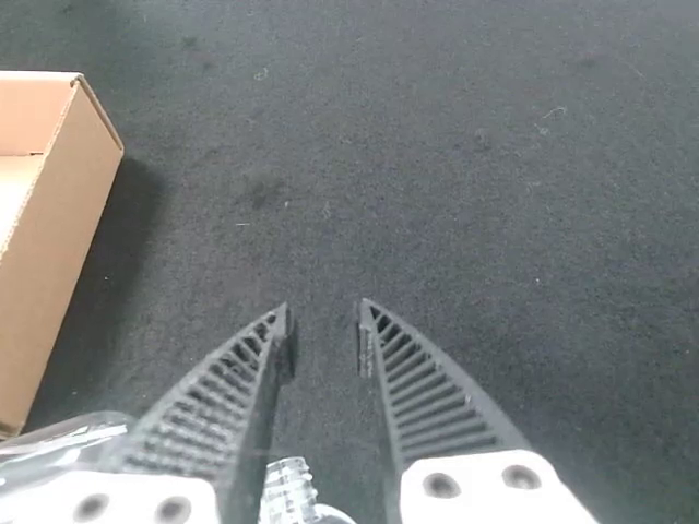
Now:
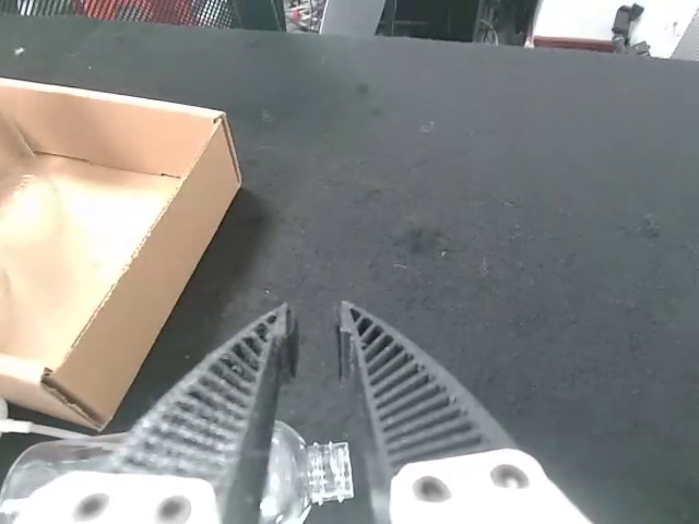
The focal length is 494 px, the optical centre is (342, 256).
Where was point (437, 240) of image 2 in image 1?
[280, 191]
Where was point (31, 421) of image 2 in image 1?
out of view
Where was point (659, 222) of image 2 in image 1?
[489, 134]
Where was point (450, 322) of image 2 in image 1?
[298, 271]
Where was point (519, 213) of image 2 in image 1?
[358, 149]
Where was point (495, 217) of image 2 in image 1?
[335, 157]
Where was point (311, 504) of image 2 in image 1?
hidden
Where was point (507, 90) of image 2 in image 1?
[339, 23]
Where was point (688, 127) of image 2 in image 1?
[514, 35]
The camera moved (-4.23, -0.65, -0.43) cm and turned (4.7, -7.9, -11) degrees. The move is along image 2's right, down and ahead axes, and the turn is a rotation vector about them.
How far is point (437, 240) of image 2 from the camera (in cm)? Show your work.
In image 1: (280, 191)
Lens distortion: small
Without the rotation = (280, 191) rotated by (-4.7, 7.9, 11) degrees = (358, 228)
Shift in x = 358 - 437 = -79 px
Pixels from centre = 358 - 342 = 16 px
Depth = (focal length · move right - pixels from centre · move ahead) / shift = (494 · (-4.23) - 16 · (-0.43)) / (-79) = (-2089.62 - (-6.88)) / (-79) = -2082.74 / (-79) = 26.4 cm
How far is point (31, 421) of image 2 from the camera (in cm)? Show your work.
In image 1: out of view, so can't triangulate
Estimated depth ≈ 21.2 cm
